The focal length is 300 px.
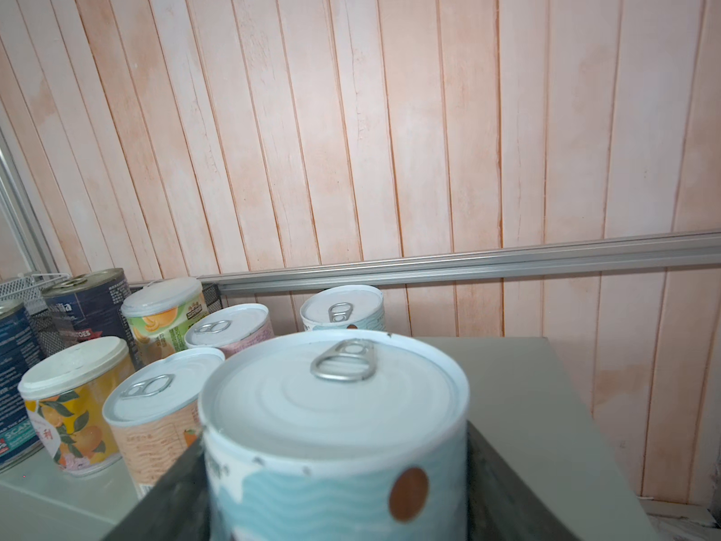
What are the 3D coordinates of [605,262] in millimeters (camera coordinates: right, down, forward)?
(293, -10, 395)

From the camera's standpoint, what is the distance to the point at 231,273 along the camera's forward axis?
1.787ft

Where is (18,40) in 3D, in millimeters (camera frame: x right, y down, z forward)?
(-614, -389, 479)

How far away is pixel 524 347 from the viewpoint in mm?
283

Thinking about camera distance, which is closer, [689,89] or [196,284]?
[196,284]

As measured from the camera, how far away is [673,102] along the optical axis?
36.7 cm

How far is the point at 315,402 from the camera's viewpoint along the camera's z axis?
77 mm

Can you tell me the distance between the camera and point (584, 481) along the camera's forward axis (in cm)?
17.4

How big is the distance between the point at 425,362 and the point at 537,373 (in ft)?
0.670

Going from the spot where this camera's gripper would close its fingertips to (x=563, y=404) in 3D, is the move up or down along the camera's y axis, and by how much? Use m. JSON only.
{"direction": "down", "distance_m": 0.036}

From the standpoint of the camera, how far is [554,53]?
372 mm

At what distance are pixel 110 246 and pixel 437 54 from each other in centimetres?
68.4

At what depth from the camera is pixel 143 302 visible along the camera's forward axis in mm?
273

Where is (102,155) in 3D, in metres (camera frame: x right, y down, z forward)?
(-0.487, -0.203, 0.524)

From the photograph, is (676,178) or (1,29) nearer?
(676,178)

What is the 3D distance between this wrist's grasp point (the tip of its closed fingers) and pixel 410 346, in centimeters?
3.6

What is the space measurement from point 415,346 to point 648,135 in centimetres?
45.4

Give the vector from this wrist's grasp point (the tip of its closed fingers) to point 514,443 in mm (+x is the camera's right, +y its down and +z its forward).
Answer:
(103, 51, 103)

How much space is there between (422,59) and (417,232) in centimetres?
21.6

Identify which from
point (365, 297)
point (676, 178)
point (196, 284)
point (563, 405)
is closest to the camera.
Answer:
point (563, 405)

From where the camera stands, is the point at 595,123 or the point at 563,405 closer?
the point at 563,405

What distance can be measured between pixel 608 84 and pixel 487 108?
0.411 ft

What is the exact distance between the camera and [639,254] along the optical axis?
1.268 feet

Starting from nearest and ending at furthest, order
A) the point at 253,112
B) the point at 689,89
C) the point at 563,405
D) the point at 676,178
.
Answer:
the point at 563,405, the point at 689,89, the point at 676,178, the point at 253,112

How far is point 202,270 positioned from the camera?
0.564m

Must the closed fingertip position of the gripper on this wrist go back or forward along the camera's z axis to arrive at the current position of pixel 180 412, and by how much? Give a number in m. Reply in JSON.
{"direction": "forward", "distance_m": 0.073}

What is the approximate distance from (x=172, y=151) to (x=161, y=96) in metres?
0.083
